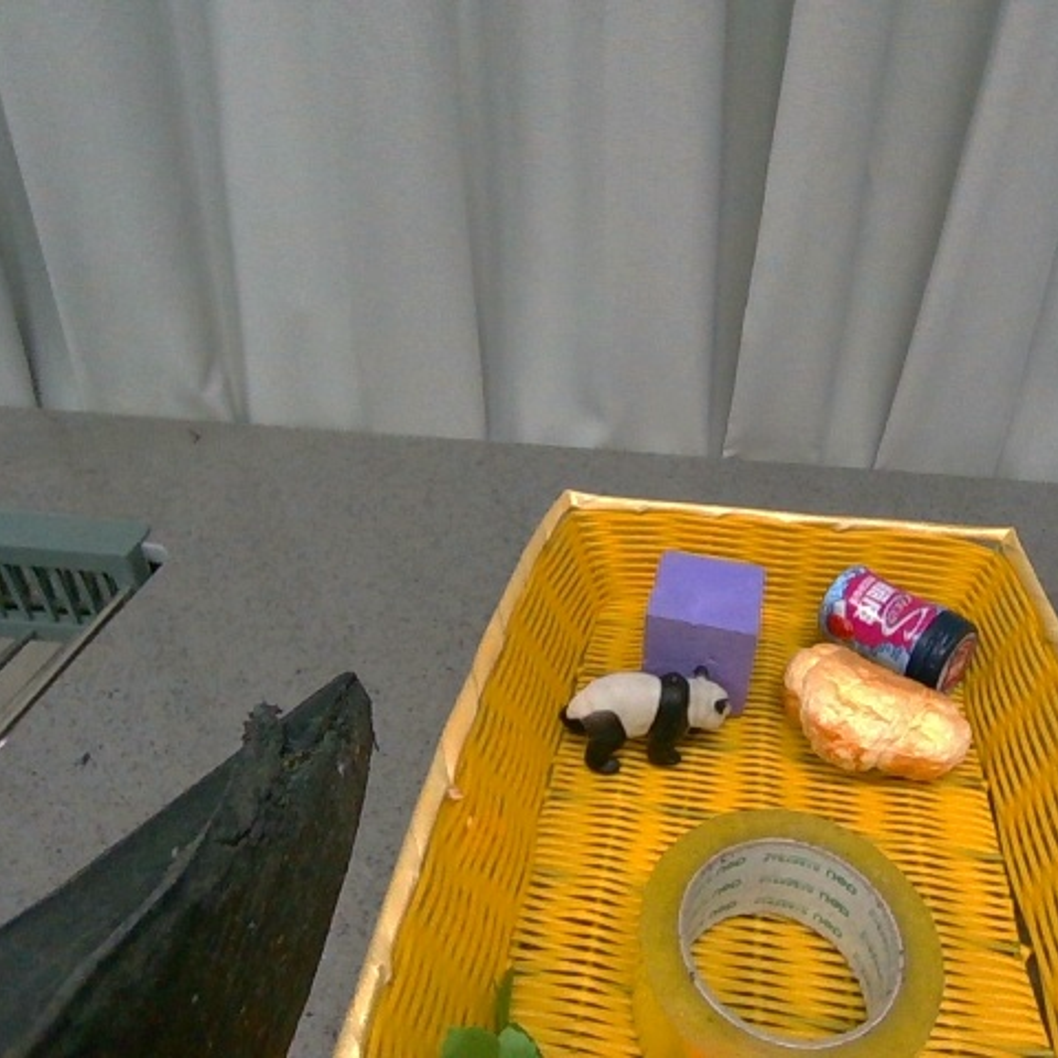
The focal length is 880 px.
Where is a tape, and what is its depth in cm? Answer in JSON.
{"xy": [783, 865], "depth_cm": 36.2}
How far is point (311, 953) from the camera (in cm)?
8.6
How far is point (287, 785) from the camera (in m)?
0.079
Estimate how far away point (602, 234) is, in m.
0.646
